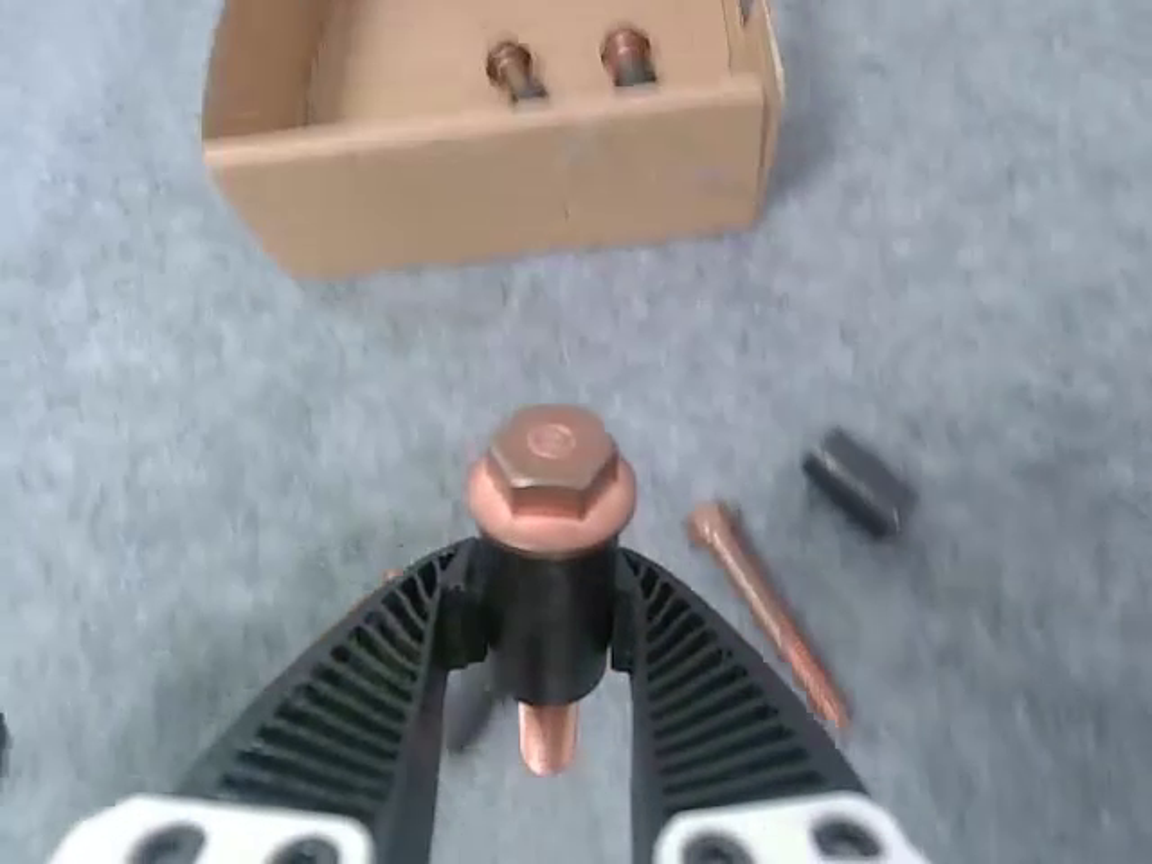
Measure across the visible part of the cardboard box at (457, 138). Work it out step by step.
True span ~ 19.5 cm
Edge pixels: (202, 138), (776, 138)
Apparent span = 776 - 202 = 574 px
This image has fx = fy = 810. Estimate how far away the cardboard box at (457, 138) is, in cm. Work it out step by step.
Depth = focal length * true span / apparent span = 810 * 19.5 / 574 = 27.5 cm
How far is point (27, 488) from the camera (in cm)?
30.7
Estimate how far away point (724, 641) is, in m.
0.105
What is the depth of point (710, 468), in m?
0.275
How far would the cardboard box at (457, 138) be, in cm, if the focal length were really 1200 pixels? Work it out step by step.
Depth = focal length * true span / apparent span = 1200 * 19.5 / 574 = 40.8 cm
